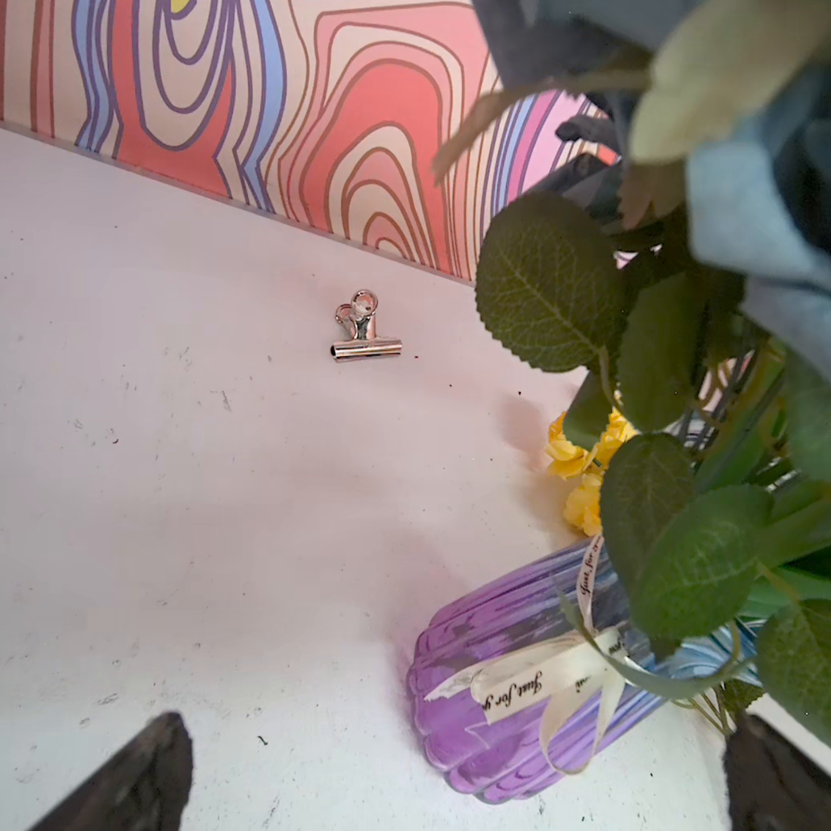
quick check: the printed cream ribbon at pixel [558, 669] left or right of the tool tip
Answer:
That's right.
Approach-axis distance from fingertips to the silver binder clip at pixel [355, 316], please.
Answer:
Close to 397 millimetres.
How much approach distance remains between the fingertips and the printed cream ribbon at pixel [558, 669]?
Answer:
That'd be 75 millimetres.
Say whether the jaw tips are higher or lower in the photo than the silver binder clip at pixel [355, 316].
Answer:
In the photo, the jaw tips appear lower than the silver binder clip at pixel [355, 316].
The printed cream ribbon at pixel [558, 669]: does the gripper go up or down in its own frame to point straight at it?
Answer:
For pointing at the printed cream ribbon at pixel [558, 669], the required vertical shift in gripper coordinates is down.
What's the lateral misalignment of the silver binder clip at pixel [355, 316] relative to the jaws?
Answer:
Roughly 81 millimetres to the left for the silver binder clip at pixel [355, 316].
